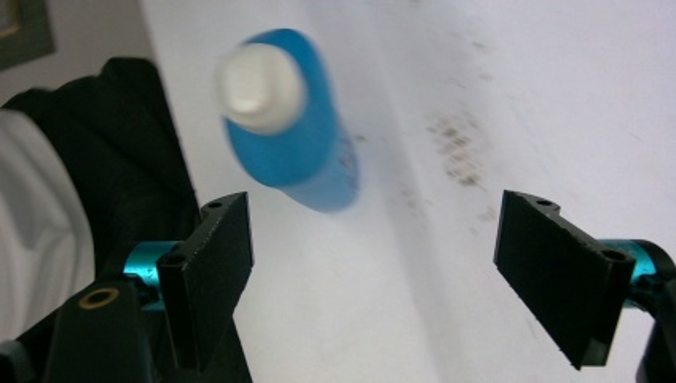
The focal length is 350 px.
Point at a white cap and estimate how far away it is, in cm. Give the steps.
Position in the image: (262, 83)
Opposite edges: (262, 45), (262, 133)
Size in pixels = 133 - 45 = 88 px
Actual size ~ 3.2 cm
Distance = focal length * actual size / size in pixels = 350 * 3.2 / 88 = 12.7 cm
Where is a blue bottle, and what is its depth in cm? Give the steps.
Position in the image: (289, 139)
Opposite edges: (233, 146), (333, 109)
Size in pixels = sqrt((333 - 233)**2 + (146 - 109)**2) = 107 px
Actual size ~ 4.8 cm
Distance = focal length * actual size / size in pixels = 350 * 4.8 / 107 = 15.7 cm
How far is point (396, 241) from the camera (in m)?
0.303
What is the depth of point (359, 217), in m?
0.309
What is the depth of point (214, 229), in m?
0.082
